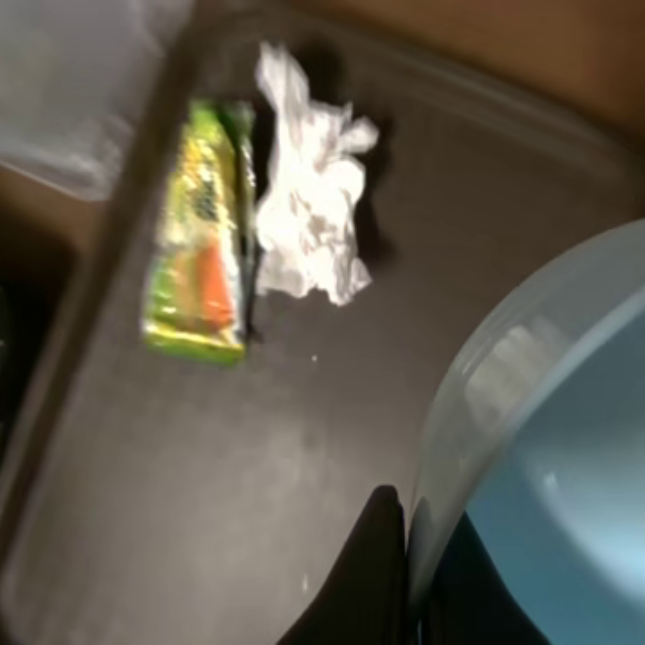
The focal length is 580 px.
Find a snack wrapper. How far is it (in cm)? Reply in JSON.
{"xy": [199, 276], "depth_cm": 30.8}
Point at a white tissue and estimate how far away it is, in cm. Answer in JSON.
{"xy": [307, 240], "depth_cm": 28.2}
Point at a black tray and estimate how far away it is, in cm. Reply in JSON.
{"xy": [199, 468], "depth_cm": 32.5}
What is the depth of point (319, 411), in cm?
31.5
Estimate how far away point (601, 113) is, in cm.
29.3
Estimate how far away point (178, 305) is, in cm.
30.8
